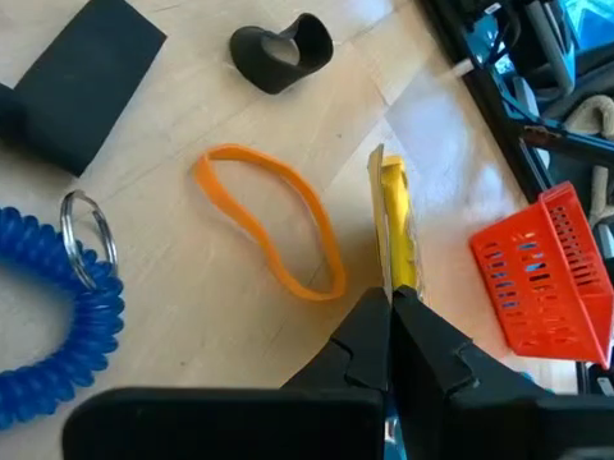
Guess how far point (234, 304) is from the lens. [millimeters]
~126 millimeters
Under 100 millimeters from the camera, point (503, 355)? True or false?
false
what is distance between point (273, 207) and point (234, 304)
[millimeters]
~40 millimeters
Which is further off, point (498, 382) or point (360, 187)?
point (360, 187)
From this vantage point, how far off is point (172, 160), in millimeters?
~127 millimeters
